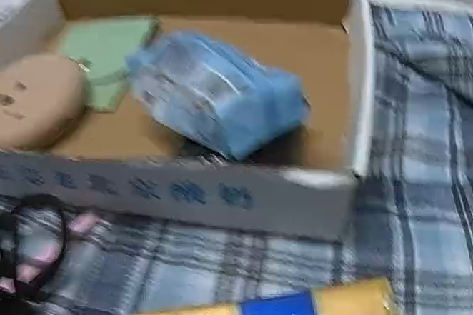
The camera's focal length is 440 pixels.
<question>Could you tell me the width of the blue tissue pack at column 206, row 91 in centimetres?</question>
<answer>4.3 centimeters</answer>
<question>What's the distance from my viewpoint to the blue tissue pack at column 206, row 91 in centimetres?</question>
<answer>16.3 centimeters</answer>
